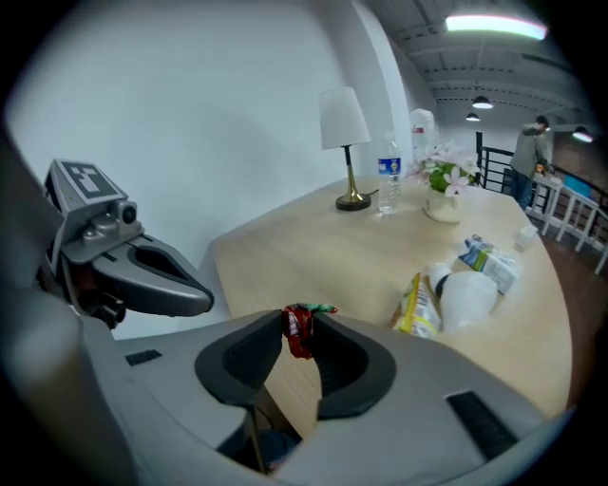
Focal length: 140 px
depth of the surface at <286, 182>
(Unit: inches) Answer in JSON. -> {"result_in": 28.6}
From the surface at <191, 295>, how far is the surface at <286, 182> in inches? Answer in JSON. -> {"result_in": 28.6}
Distance of the surface at <241, 243> from the lens in inches? Answer in JSON. -> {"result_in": 19.1}
Please compare the surface at <311, 335> and the surface at <273, 281> and say which is nearer to the camera. Answer in JSON. -> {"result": "surface at <311, 335>"}
